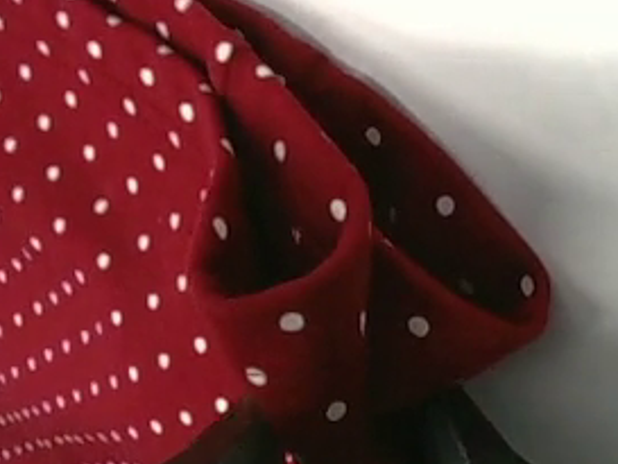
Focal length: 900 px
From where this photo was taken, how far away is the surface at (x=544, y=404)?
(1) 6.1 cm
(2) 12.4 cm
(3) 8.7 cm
2
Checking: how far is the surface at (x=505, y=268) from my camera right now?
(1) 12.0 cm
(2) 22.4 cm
1
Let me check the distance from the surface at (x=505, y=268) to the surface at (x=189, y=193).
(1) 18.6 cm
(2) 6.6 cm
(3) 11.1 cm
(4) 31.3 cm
2
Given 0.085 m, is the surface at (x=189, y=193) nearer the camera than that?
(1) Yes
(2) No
2
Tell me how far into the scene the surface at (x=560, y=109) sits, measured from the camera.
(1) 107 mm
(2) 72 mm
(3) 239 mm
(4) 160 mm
1
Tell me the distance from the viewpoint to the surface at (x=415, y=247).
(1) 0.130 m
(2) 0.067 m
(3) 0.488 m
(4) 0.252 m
1
